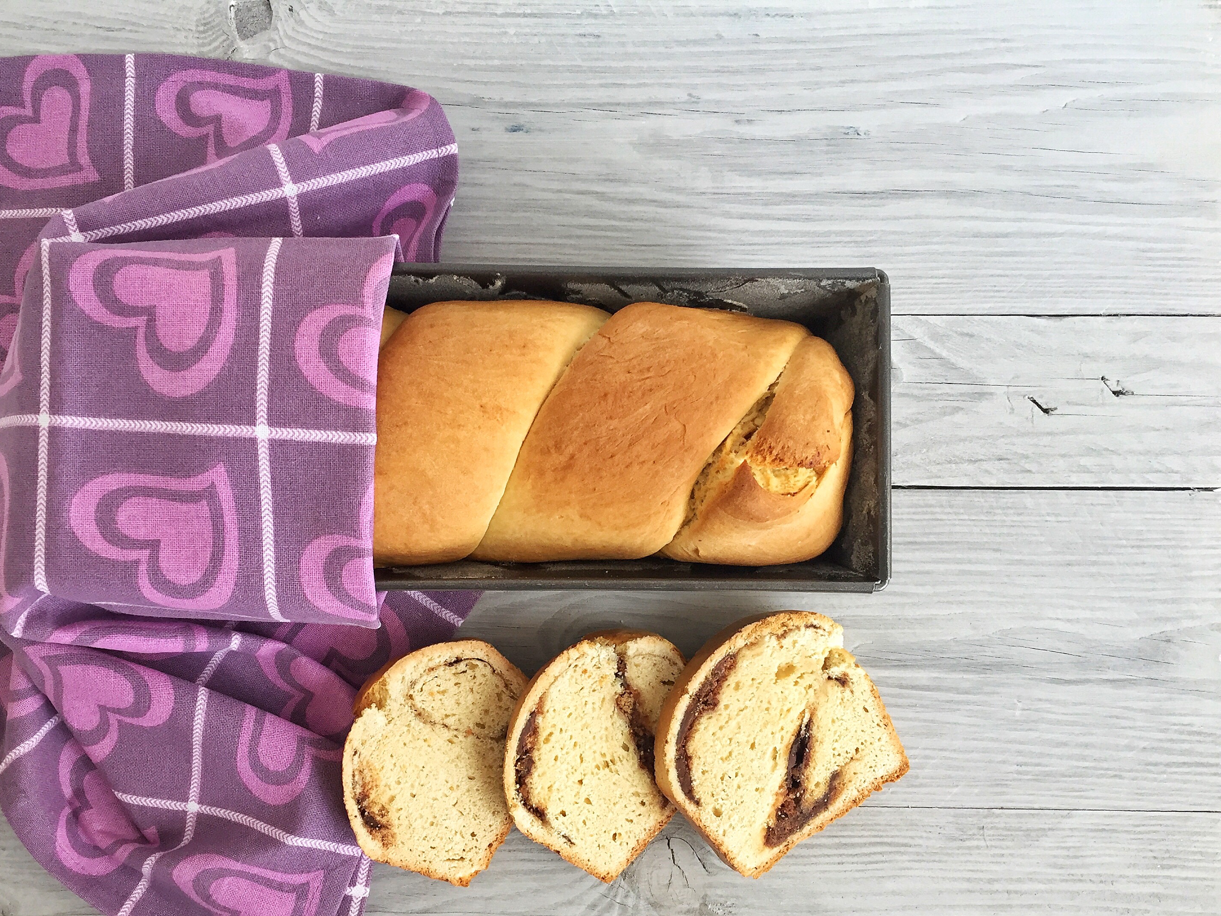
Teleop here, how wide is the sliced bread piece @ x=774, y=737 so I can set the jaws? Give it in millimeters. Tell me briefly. In reality, the sliced bread piece @ x=774, y=737 is 86 millimeters wide.
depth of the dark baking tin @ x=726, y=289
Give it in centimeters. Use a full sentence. The dark baking tin @ x=726, y=289 lies at roughly 39.0 centimeters from the camera.
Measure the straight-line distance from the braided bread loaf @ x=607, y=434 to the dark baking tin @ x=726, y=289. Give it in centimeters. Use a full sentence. The 3D distance between the braided bread loaf @ x=607, y=434 and the dark baking tin @ x=726, y=289 comes to 7.0 centimeters.
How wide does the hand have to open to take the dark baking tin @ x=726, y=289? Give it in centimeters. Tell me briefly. Width-wise, the dark baking tin @ x=726, y=289 comes in at 11.5 centimeters.
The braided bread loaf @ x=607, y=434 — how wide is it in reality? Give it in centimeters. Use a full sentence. The breadth of the braided bread loaf @ x=607, y=434 is about 8.2 centimeters.
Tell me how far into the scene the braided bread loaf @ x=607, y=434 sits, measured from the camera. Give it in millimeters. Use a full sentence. The range from the camera to the braided bread loaf @ x=607, y=434 is 375 millimeters.
